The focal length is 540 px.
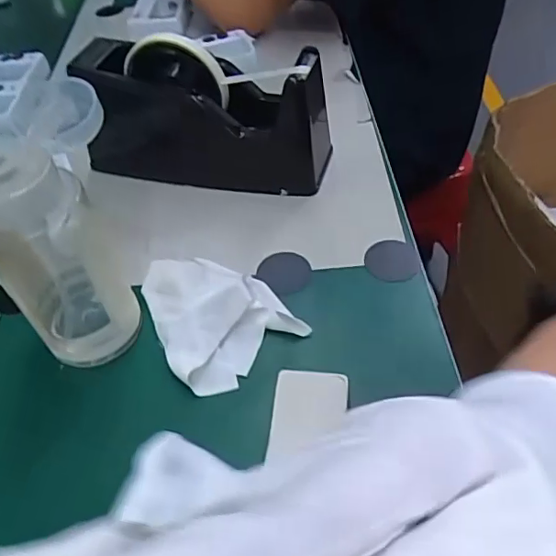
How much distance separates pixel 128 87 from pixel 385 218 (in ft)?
0.752

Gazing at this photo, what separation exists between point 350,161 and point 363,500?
1.264ft

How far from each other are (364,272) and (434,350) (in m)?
0.073

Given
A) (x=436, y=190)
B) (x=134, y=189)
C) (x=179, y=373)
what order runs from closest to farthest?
(x=179, y=373)
(x=134, y=189)
(x=436, y=190)

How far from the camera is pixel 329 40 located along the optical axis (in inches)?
23.43

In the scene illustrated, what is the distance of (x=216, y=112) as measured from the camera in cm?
41.3

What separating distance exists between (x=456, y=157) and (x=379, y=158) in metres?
0.358

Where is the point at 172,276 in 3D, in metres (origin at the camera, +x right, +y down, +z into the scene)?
(-0.072, -0.001, 0.366)

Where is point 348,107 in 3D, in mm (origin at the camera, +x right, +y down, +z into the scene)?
(66, -160, 505)

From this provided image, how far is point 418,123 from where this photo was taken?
0.660 meters

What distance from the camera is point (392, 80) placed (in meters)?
0.590

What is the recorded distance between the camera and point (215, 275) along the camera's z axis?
365mm

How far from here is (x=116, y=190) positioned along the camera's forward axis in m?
0.467

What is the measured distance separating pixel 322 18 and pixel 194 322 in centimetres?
46.7

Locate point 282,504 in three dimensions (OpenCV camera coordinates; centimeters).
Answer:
(0.1, 4.5, 10.7)

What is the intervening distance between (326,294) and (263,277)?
4.5 centimetres

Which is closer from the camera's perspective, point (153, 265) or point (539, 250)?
point (153, 265)

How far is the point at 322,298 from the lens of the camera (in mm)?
363

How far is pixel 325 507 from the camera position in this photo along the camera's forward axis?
4.25 inches

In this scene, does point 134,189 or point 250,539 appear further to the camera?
point 134,189

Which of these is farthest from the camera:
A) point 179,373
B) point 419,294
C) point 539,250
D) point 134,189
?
point 539,250

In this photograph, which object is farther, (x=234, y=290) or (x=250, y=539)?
(x=234, y=290)

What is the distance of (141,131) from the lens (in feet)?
1.590
